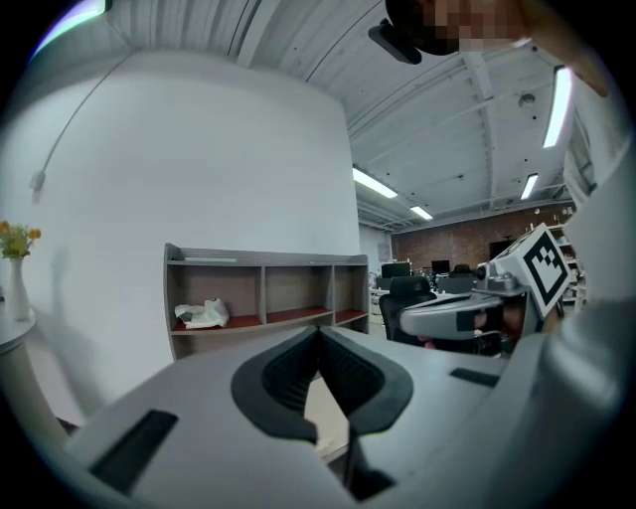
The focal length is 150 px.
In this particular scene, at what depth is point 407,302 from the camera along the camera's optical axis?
1.124 metres

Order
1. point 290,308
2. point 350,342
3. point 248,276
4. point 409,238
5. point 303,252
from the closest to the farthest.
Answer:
1. point 350,342
2. point 248,276
3. point 290,308
4. point 303,252
5. point 409,238

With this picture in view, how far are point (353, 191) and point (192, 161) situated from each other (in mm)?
958

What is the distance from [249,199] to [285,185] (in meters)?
0.203

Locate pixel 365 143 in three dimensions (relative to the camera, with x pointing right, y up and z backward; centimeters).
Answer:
(66.3, 151.7, -175.0)

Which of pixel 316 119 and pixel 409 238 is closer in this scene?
pixel 316 119

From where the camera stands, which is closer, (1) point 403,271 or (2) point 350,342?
(2) point 350,342

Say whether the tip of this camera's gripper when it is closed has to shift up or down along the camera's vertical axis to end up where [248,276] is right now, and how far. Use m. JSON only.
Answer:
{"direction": "down", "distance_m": 0.045}

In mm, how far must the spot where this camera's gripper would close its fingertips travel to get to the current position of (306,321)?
664

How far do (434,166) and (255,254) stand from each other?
311.7 centimetres

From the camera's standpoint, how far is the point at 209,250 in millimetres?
496

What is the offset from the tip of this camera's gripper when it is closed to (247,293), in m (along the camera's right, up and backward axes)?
(-0.294, -0.115, -0.465)

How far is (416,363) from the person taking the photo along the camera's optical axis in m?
0.046

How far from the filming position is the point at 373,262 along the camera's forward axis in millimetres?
4448

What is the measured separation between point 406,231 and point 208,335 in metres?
5.710

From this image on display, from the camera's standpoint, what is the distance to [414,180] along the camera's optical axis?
8.261ft

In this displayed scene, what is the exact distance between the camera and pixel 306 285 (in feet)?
2.408

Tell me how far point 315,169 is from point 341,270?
2.056 feet

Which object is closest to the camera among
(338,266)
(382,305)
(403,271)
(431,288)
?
(338,266)

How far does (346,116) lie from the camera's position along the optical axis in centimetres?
133.3

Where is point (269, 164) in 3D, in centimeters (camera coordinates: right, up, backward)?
(-23.9, 44.9, -67.4)

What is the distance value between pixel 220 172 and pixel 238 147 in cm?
17.1

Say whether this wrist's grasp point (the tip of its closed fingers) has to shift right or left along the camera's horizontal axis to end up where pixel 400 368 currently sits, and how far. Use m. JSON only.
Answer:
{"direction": "right", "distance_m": 0.025}

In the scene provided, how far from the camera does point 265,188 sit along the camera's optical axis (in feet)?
2.157

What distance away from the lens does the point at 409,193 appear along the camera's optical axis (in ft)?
9.990

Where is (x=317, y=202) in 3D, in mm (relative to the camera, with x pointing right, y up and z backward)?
(2, 287, -819)
